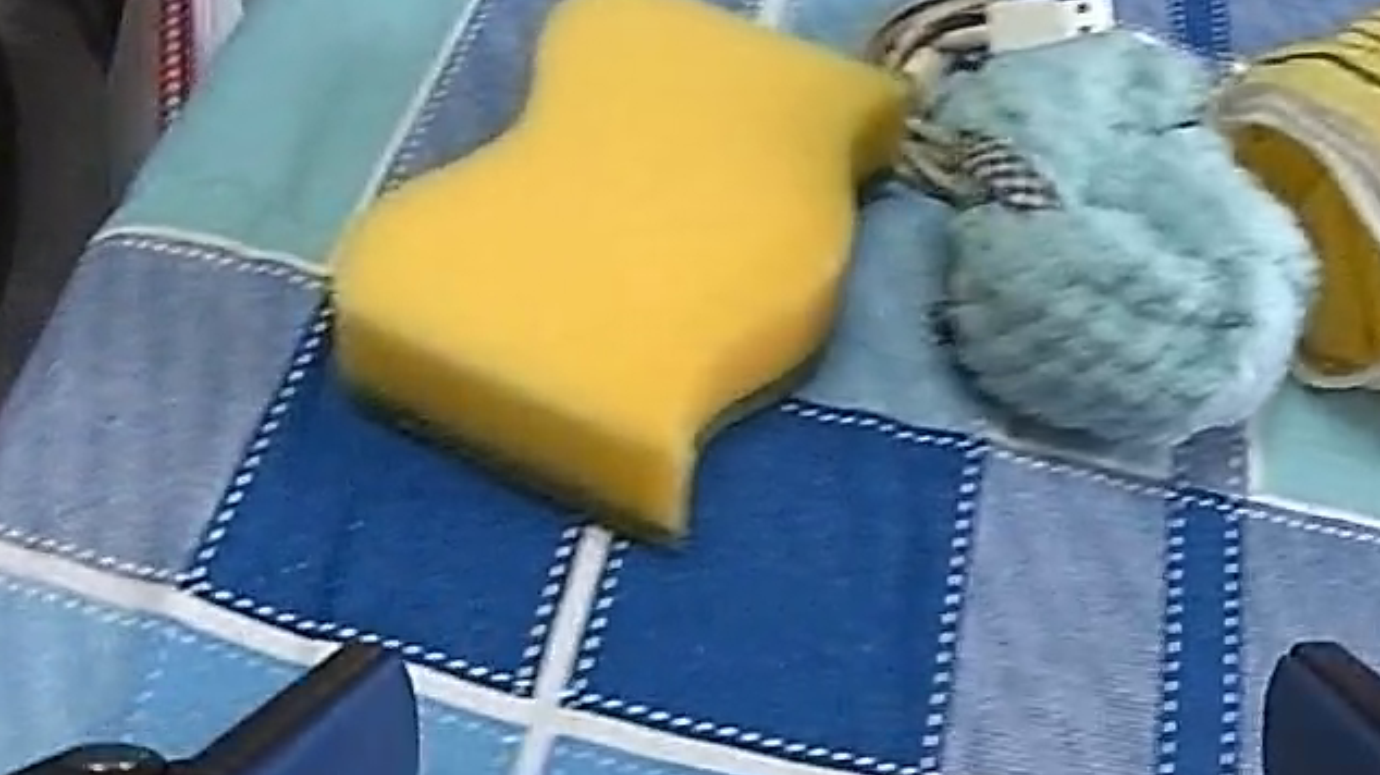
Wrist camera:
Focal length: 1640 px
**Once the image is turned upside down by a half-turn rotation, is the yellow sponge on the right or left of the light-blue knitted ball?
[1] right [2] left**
[1] right

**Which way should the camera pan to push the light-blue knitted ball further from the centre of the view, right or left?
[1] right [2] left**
[2] left

